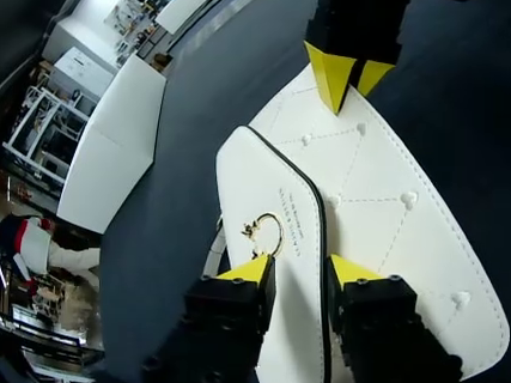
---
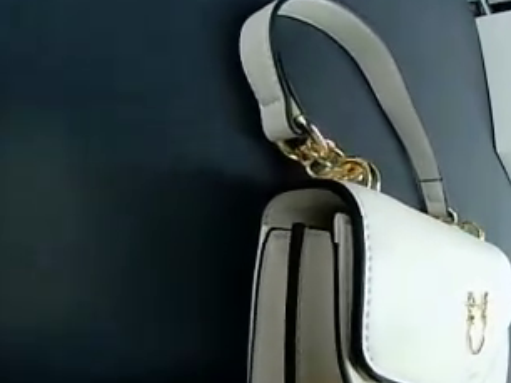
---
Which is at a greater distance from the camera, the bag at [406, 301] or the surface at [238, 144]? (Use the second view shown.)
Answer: The surface at [238, 144]
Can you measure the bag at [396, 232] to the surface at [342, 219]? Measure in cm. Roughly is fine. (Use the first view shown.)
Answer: 3 centimeters
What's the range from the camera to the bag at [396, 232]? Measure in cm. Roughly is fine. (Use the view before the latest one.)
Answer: 10 centimeters
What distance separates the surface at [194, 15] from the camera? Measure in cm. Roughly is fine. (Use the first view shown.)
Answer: 108 centimeters
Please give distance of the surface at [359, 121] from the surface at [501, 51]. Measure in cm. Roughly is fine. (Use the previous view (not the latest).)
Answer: 17 centimeters
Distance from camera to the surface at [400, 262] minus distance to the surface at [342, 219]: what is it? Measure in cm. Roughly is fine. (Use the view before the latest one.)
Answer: -3 centimeters
